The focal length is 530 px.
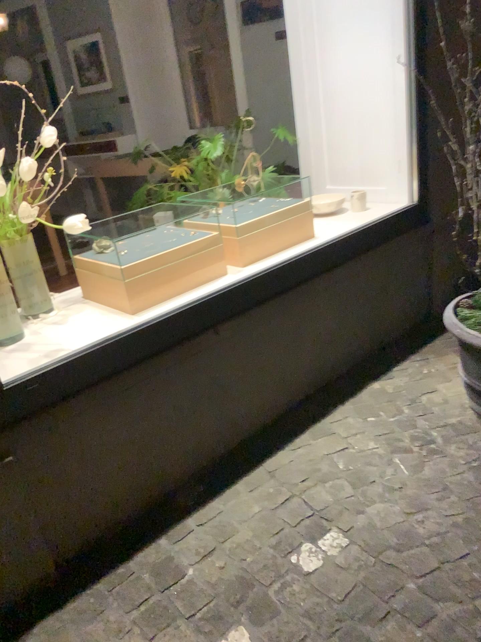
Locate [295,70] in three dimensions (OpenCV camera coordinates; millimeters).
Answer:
(322, -1395, 3061)

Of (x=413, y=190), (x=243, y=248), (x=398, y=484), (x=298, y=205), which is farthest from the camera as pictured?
(x=413, y=190)

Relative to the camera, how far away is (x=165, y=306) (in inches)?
78.9

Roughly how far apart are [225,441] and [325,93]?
2006 millimetres

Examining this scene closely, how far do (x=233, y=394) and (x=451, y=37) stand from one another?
7.13 ft

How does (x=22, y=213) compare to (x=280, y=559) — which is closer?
(x=280, y=559)

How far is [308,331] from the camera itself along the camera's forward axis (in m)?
2.36

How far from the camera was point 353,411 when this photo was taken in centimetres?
231

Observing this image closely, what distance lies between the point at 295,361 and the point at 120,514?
95 centimetres

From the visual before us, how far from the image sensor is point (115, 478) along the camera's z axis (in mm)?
1808

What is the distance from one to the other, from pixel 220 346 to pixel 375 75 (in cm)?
169

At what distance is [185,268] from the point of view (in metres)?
2.08

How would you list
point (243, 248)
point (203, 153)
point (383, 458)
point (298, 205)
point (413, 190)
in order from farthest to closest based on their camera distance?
point (203, 153) > point (413, 190) > point (298, 205) > point (243, 248) > point (383, 458)

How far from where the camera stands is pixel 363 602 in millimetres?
1506

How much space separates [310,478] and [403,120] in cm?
181

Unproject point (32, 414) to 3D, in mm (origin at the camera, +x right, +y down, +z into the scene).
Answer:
(-600, 289, 1551)

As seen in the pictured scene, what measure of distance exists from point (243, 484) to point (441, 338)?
4.72 ft

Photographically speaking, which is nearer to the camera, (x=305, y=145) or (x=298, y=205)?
(x=298, y=205)

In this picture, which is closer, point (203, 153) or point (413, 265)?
point (413, 265)

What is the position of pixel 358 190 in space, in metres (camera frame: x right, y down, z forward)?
(0.67, -0.70, 3.02)

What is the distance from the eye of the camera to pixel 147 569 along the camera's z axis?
1.66 metres

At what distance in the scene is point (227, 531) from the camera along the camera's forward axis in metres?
1.77

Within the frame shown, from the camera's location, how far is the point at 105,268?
195cm
